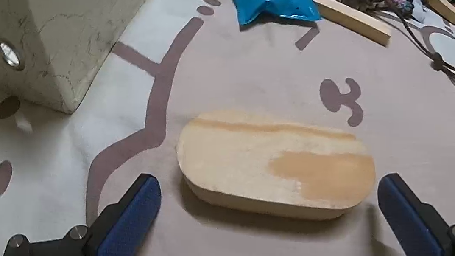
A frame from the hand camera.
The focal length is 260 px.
the oval wooden block near (242, 161) width estimate	42 mm.
